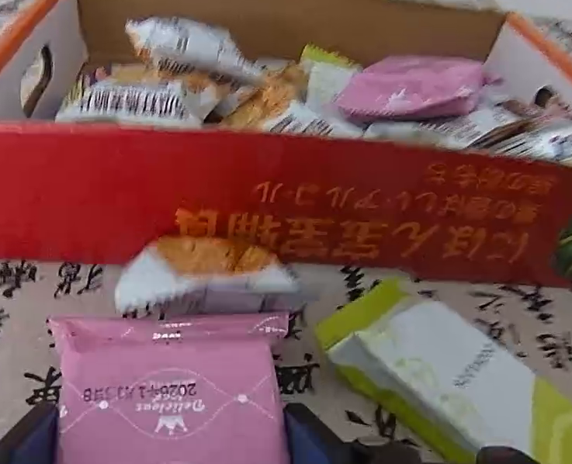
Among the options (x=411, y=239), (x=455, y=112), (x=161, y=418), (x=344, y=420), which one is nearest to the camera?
(x=161, y=418)

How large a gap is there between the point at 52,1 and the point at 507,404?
31.5 centimetres

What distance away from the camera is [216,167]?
0.20 m

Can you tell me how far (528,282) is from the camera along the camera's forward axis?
0.855ft

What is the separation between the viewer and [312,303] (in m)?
0.23

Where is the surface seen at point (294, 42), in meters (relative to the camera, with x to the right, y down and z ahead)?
(0.010, -0.136, 0.402)

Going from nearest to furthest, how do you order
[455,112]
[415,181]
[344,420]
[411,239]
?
[344,420]
[415,181]
[411,239]
[455,112]

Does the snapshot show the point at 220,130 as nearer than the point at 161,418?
No

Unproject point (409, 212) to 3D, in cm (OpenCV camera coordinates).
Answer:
(4.9, -0.8, 22.5)

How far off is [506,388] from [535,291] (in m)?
0.09

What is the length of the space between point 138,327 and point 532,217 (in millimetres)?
168

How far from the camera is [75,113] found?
228mm

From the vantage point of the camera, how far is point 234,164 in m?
0.20

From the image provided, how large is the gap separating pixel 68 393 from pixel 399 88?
21.0 cm

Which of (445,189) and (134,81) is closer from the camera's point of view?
(445,189)

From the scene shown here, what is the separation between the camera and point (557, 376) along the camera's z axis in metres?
0.22

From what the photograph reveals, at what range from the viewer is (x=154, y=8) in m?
0.38

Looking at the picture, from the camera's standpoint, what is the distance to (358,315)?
0.20 metres

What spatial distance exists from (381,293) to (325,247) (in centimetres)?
3.2

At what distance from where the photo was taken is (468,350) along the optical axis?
0.638ft

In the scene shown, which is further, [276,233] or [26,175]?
[276,233]

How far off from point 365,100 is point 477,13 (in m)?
0.18

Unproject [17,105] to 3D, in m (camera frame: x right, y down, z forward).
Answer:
(-0.126, -0.063, 0.253)
